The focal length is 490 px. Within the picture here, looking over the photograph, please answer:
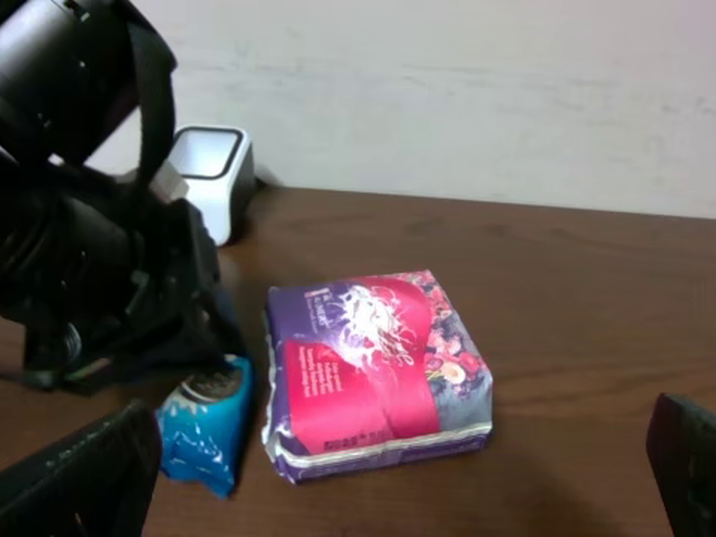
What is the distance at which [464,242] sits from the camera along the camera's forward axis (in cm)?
50.1

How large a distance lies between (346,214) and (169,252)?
33.0 centimetres

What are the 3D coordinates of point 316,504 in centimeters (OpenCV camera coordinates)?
(-2.1, 12.4, 25.5)

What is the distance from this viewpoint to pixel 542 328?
1.243 ft

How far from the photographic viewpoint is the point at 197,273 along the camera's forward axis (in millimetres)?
229

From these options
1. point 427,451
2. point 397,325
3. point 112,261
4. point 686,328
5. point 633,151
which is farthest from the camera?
point 633,151

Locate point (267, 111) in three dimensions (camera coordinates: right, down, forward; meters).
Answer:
(-0.104, -0.184, 0.575)

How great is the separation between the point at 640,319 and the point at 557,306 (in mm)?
69

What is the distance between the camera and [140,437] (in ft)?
0.295

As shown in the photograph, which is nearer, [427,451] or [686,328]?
[427,451]

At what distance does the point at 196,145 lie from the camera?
0.507 meters

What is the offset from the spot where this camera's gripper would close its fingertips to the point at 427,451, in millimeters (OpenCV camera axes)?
(31, 65, 167)

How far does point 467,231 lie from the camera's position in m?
0.521

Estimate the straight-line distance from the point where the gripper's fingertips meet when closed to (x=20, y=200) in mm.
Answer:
166

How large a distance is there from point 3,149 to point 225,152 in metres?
0.329

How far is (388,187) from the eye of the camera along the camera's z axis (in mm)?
602

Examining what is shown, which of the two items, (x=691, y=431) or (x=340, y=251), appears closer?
(x=691, y=431)

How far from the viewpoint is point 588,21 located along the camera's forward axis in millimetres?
478

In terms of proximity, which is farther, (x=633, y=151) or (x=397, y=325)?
(x=633, y=151)

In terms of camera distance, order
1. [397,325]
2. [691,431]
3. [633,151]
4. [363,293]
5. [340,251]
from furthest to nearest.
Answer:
1. [633,151]
2. [340,251]
3. [363,293]
4. [397,325]
5. [691,431]

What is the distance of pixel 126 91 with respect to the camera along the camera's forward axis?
187 millimetres

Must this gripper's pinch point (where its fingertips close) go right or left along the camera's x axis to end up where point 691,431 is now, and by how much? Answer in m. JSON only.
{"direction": "right", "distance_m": 0.050}

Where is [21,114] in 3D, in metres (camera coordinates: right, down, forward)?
(-0.110, -0.051, 0.167)

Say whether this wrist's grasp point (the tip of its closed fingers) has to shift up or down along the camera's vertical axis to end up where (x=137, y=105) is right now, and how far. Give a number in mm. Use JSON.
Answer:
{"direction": "up", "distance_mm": 99}

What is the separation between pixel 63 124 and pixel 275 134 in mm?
426

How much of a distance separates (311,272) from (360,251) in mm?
60

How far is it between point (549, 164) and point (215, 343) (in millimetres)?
454
